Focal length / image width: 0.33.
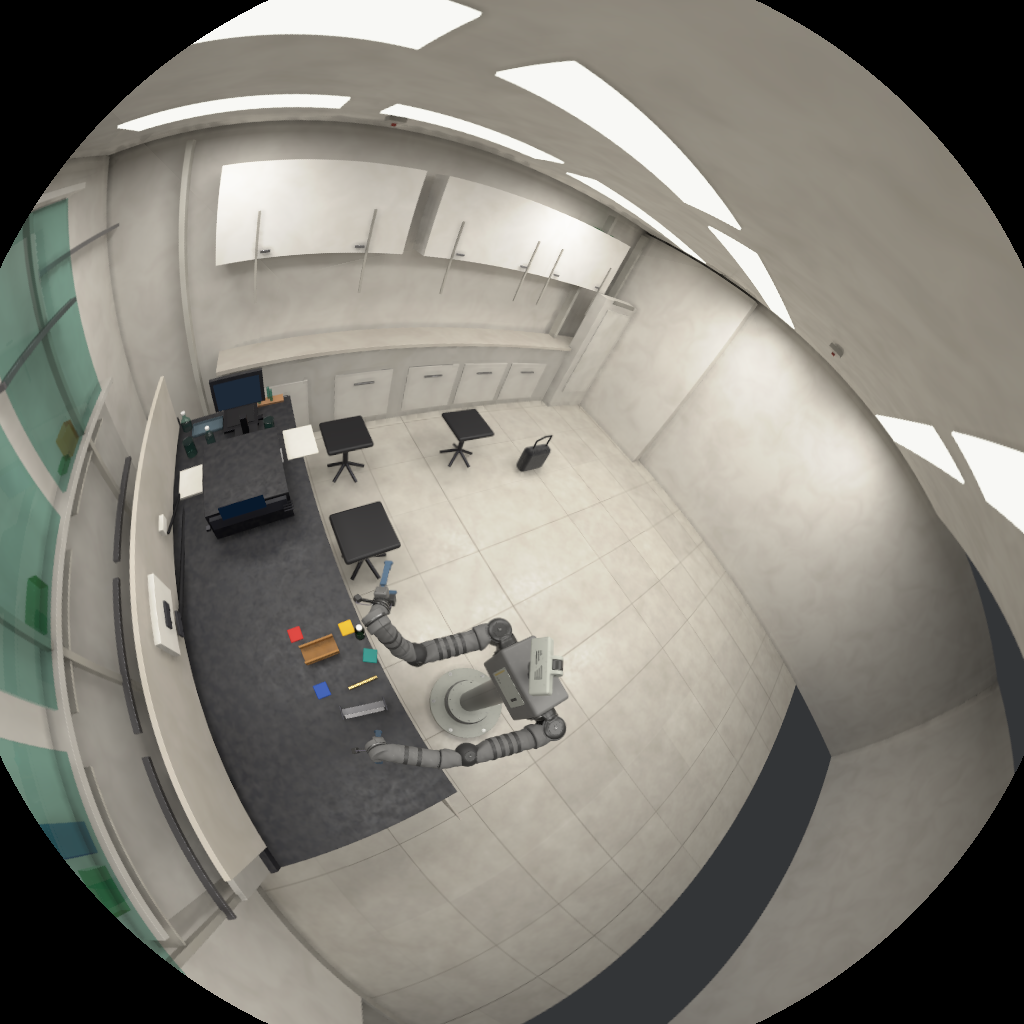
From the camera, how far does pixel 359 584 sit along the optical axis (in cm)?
248.6

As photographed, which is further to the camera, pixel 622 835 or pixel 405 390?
pixel 405 390

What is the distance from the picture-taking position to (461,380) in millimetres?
3845

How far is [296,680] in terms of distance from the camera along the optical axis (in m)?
1.22

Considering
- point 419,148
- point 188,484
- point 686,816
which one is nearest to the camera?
point 188,484

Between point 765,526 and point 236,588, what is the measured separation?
5360mm

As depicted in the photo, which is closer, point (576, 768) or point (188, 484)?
point (188, 484)

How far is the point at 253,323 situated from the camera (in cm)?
215.5

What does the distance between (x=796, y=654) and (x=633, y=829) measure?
3.60 metres

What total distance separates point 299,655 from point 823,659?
594.6 cm

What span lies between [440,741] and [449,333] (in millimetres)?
3870

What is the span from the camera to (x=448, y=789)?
3.852 feet

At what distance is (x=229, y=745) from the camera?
2.913ft

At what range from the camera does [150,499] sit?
1.00 meters

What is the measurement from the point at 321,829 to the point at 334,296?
3872 millimetres

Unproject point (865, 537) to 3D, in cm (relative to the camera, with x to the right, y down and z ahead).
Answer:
(428.7, 30.9, 254.2)

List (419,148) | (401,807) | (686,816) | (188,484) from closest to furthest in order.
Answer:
(401,807) < (188,484) < (419,148) < (686,816)

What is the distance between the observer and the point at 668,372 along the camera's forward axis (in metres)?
4.07

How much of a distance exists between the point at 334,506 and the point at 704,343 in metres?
4.63

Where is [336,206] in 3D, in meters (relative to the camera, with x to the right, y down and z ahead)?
(-1.281, -2.229, 1.542)

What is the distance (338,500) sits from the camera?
2845 millimetres

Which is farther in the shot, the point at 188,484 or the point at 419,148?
the point at 419,148

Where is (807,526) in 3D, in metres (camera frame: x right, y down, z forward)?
(3.755, 0.184, 3.201)
